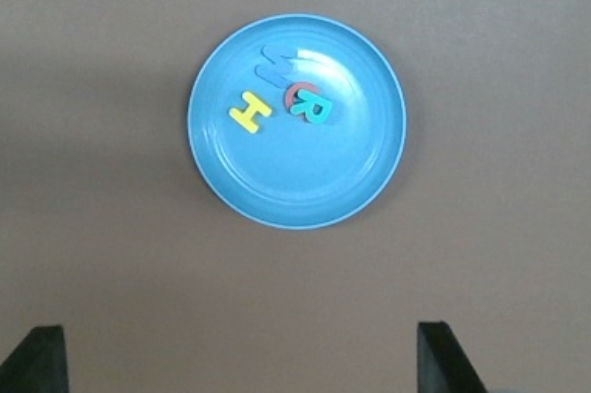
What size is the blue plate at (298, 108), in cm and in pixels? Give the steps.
Actual span ≈ 19.6 cm
Edge pixels: (189, 121), (405, 121)
Span in the image = 405 - 189 = 216 px
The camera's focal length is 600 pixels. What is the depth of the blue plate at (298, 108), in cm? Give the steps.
Distance = focal length × actual span / span in the image = 600 × 19.6 / 216 = 54.4 cm
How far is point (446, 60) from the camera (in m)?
0.548
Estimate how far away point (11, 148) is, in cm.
58.5
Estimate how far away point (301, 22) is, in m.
0.538
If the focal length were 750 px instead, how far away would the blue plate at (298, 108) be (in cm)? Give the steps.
Distance = focal length × actual span / span in the image = 750 × 19.6 / 216 = 68.1 cm
